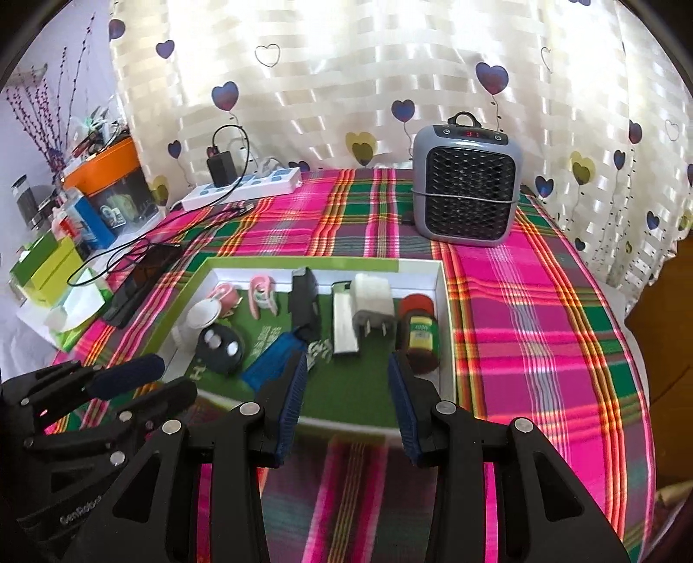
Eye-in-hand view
Give me the range from the camera to the surface at (417, 93). Measure in millimetres.
roughly 360 mm
Work out which of the surface at (543, 222) and the surface at (241, 478) is closer to the camera.
the surface at (241, 478)
Tell me if the surface at (306, 76) is beyond 900 mm from the camera. Yes or no?
no
